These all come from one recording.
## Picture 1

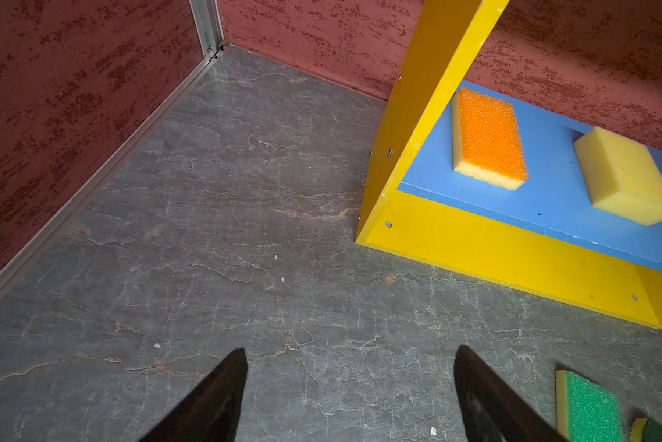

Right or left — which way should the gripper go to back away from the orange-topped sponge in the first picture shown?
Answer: left
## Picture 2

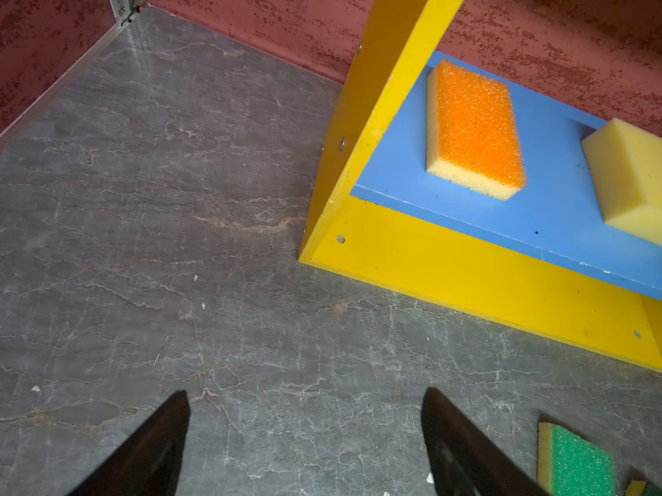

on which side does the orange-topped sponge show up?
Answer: right
